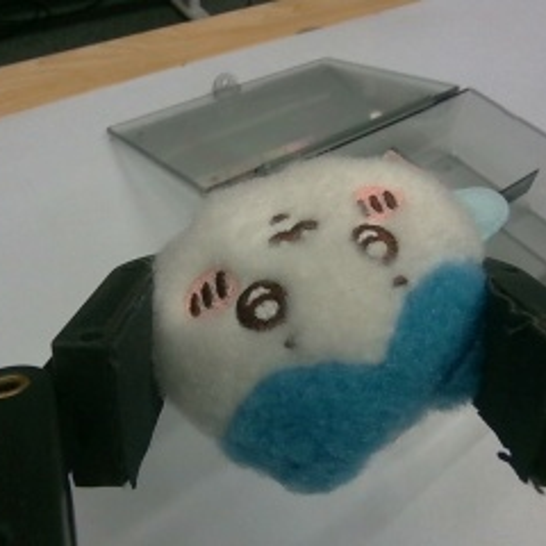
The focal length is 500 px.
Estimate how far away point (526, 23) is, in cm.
46.5
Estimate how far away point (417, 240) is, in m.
0.07
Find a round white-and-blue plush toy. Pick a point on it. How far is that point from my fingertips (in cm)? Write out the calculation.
Where the fingertips would meet: pixel (308, 306), depth ≈ 11.4 cm
Round white-and-blue plush toy: pixel (321, 292), depth ≈ 6.8 cm
Ahead = object depth - fingertip depth = 6.8 - 11.4 = -4.6 cm
Right of the fingertips ≈ -0.2 cm
Down from the fingertips ≈ -0.5 cm
Straight-line distance = sqrt(ahead^2 + right^2 + down^2) = sqrt((-4.6)^2 + (-0.2)^2 + (-0.5)^2) = 4.6 cm
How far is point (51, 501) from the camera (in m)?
0.05
